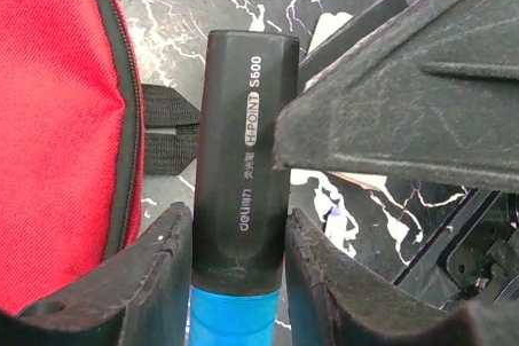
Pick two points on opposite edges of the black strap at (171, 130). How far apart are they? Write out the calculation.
Actual size ≈ 5.3 cm
Edges: (171, 88), (171, 174)
Apparent size = 174 - 88 = 86 px
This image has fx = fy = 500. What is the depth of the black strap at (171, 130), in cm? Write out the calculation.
Distance = focal length × actual size / apparent size = 500 × 5.3 / 86 = 30.8 cm
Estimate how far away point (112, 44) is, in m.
0.199
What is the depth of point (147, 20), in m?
0.311
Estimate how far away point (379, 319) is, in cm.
6.7
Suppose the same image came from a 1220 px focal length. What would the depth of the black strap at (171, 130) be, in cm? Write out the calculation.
Distance = focal length × actual size / apparent size = 1220 × 5.3 / 86 = 75.2 cm
